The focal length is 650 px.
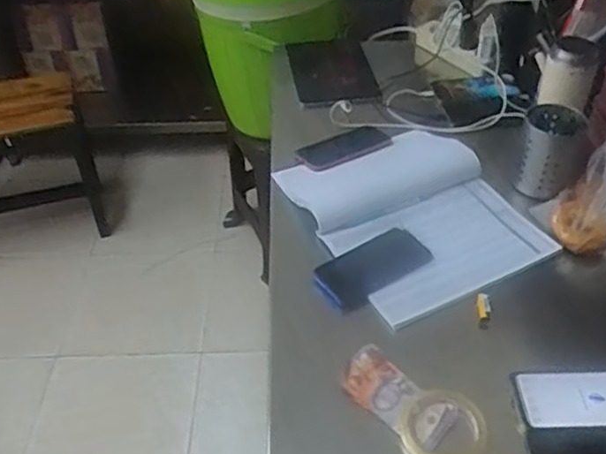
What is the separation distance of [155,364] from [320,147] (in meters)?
0.821

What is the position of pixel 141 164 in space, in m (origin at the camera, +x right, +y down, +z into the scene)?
(-0.475, -0.184, 1.935)

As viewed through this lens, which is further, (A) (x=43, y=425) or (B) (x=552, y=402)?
(A) (x=43, y=425)

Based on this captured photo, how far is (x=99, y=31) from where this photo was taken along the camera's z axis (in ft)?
5.812

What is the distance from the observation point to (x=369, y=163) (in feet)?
3.635

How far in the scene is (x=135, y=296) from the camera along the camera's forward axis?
185.7 cm

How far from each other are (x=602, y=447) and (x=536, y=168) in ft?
1.486

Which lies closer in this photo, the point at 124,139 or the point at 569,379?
the point at 569,379

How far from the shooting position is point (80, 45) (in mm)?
1870

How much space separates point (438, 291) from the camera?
2.921 feet

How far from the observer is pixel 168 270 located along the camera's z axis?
1.879 m

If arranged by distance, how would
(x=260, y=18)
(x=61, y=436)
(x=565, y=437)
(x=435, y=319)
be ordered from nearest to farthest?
(x=565, y=437)
(x=435, y=319)
(x=260, y=18)
(x=61, y=436)

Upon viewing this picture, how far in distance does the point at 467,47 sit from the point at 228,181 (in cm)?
89.5

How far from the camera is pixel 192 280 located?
6.184 feet

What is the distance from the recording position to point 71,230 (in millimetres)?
1867

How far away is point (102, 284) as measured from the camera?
1.856 metres

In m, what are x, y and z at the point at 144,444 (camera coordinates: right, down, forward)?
(-0.362, 0.498, 1.506)

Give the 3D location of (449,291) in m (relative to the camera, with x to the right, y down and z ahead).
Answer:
(0.199, 0.088, 0.886)

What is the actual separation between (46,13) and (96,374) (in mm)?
972

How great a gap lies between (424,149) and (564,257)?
0.964ft

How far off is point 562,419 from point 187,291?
128.8 centimetres

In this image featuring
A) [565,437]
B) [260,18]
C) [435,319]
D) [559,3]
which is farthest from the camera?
[260,18]
